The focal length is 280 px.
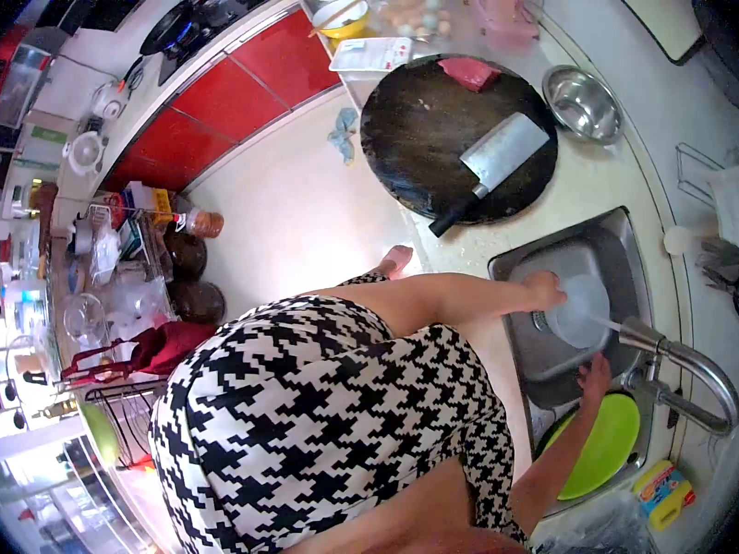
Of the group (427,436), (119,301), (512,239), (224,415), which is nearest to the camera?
(224,415)

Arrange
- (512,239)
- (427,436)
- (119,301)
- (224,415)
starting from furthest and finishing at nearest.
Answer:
(119,301), (512,239), (427,436), (224,415)

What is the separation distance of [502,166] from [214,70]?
3.655ft

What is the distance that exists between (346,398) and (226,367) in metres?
0.06

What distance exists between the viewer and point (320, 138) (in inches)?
60.38

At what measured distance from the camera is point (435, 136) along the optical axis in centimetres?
45.8

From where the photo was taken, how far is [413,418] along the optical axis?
158mm

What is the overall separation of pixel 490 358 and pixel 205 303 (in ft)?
4.83

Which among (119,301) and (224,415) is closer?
(224,415)

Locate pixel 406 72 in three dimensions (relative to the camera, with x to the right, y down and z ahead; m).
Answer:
(0.079, -0.420, 0.467)

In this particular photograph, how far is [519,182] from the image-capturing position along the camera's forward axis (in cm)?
42.5

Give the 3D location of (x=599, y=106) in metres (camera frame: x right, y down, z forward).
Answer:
(0.482, -0.358, 0.356)

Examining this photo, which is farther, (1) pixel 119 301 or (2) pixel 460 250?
(1) pixel 119 301

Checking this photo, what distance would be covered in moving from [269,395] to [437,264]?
44.4 centimetres

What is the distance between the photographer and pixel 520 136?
16.36 inches

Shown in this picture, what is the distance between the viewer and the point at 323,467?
114 mm

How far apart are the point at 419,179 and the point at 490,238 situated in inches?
6.56

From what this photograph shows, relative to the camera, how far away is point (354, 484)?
0.11m

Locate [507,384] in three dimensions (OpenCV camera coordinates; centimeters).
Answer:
(25.8, 19.7, 45.4)

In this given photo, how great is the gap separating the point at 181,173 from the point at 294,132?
738mm

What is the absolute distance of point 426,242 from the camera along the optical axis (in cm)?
50.9

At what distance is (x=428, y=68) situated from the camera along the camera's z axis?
1.502 ft
